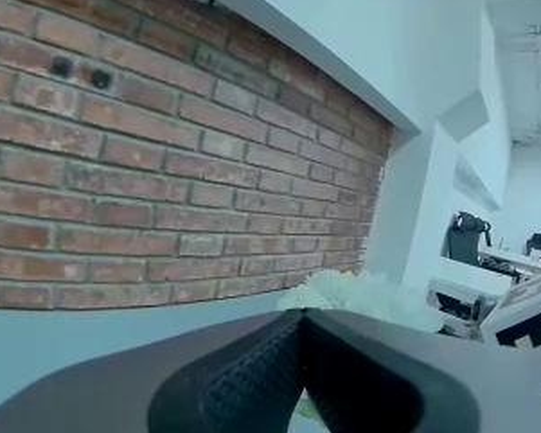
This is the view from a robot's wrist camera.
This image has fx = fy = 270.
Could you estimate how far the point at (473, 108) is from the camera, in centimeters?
91.7 centimeters
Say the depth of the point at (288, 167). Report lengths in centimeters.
75.0 centimeters
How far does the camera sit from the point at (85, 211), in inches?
18.1 inches
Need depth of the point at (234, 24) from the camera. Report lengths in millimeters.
527 millimeters
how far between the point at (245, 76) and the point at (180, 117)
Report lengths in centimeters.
19.0 centimeters
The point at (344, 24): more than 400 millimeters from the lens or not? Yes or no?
yes
